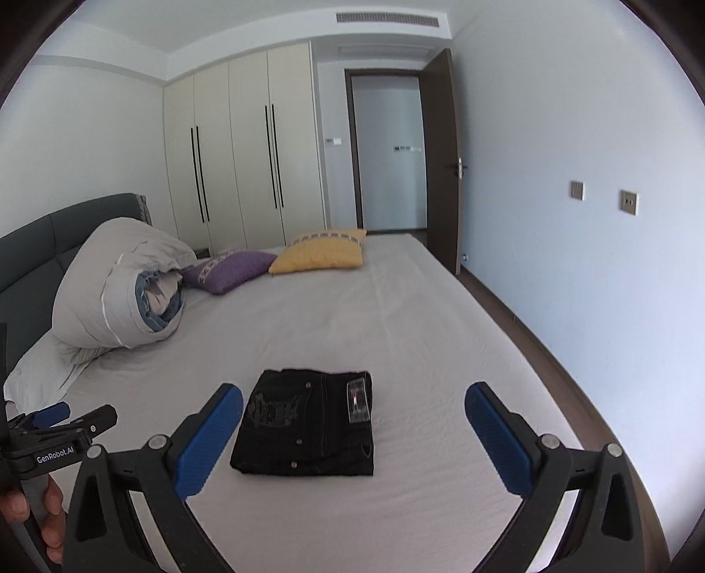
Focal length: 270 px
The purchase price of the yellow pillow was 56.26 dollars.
Query: Is the surface at <157, 304> located more distant from the camera compared to the surface at <554, 262>? Return JSON.
Result: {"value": false}
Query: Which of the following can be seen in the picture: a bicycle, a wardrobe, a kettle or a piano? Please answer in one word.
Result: Wardrobe
Query: I'd like the distance from the camera to the bed located at <397, 318>. Use mm. Return JSON.
Result: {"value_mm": 727}
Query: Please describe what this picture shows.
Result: The picture shows a bedroom in which a folded dark garment lies on a large bed between two gripper jaws, with pillows, a rolled quilt, a wardrobe and an open door beyond.
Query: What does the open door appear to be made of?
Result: It appears to be made of dark wood.
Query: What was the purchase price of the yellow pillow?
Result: 56.26 dollars
Query: Give the depth of the surface at <395, 145> relative to the camera. Use mm. Return JSON.
Result: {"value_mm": 2965}
